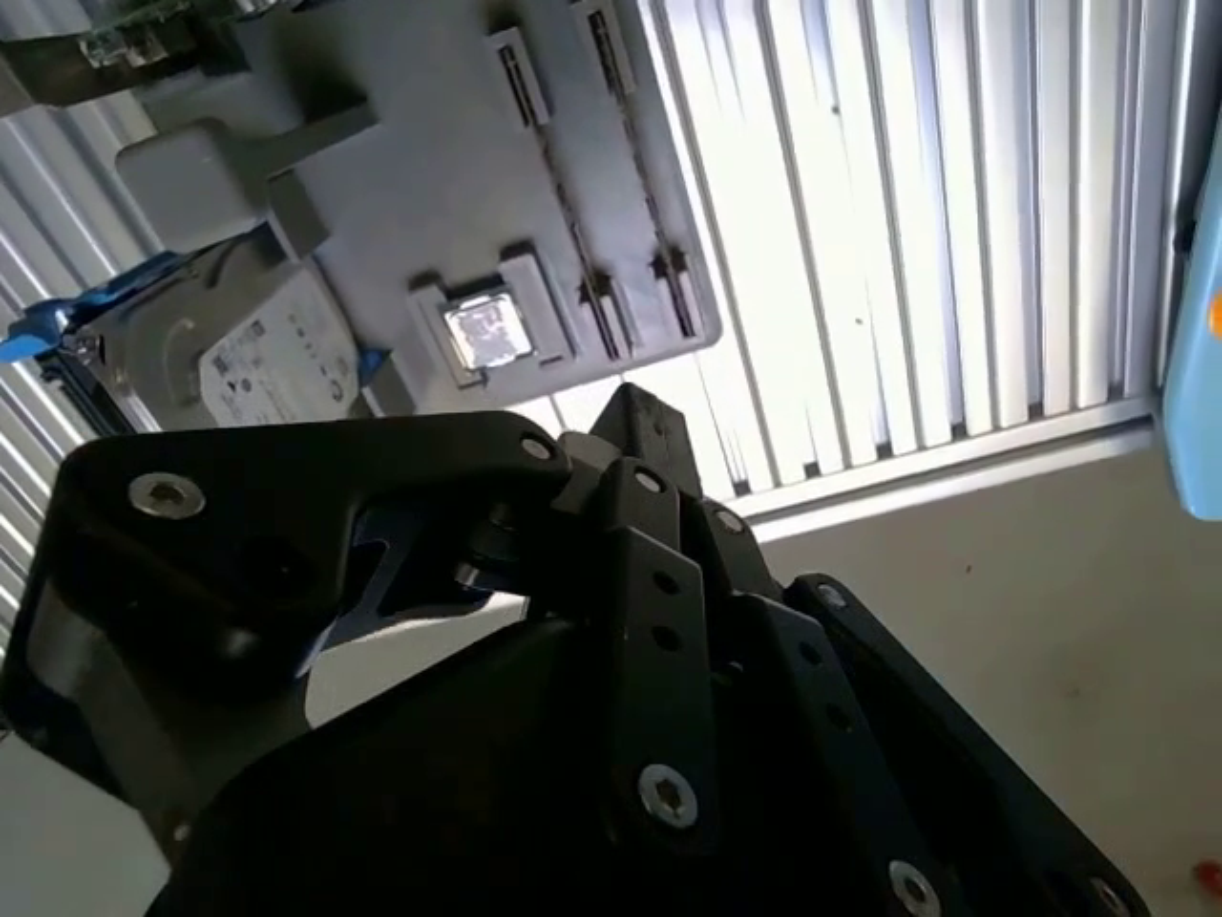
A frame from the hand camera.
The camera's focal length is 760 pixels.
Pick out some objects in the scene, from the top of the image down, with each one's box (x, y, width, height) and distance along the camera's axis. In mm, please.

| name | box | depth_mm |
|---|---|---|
| light blue plastic object | [1163, 124, 59, 398] | 346 |
| hard drive | [38, 233, 329, 201] | 282 |
| silver computer chip | [445, 292, 88, 79] | 356 |

